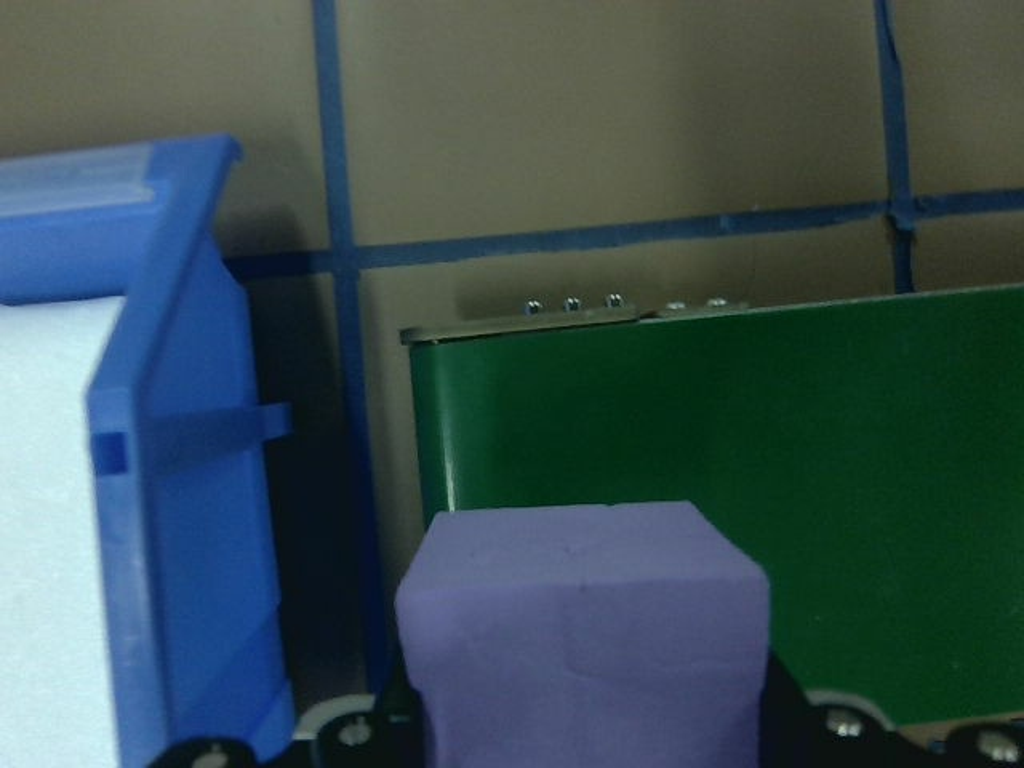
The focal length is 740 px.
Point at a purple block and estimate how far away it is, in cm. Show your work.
Location: (580, 632)
Edge pixels: (399, 635), (768, 635)
Size in the image = 768 - 399 = 369 px
Physical size ≈ 6.4 cm
Depth = focal length * physical size / size in the image = 740 * 6.4 / 369 = 12.8 cm
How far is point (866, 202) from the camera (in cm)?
31.9
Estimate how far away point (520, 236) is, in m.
0.32
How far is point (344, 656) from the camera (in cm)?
31.4
